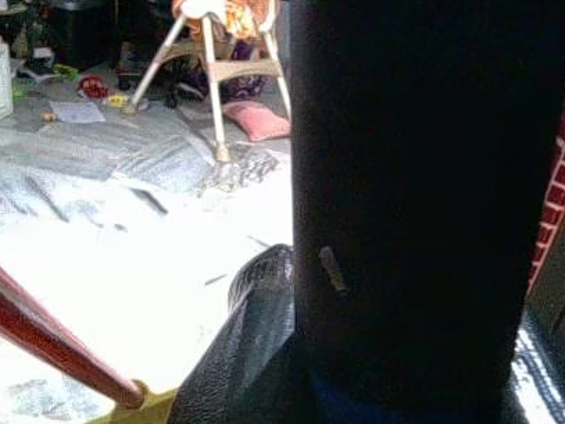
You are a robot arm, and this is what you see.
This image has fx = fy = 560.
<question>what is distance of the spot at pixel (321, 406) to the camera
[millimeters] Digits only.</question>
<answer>63</answer>
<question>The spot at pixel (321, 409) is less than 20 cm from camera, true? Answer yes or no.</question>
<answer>Yes</answer>
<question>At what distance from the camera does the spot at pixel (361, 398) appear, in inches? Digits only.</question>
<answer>2.4</answer>
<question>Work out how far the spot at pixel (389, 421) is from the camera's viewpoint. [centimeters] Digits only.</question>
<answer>6.0</answer>
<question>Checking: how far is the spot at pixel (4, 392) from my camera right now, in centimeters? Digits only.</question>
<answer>113.7</answer>
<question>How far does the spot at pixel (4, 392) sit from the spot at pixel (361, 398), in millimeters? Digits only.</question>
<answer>1258</answer>
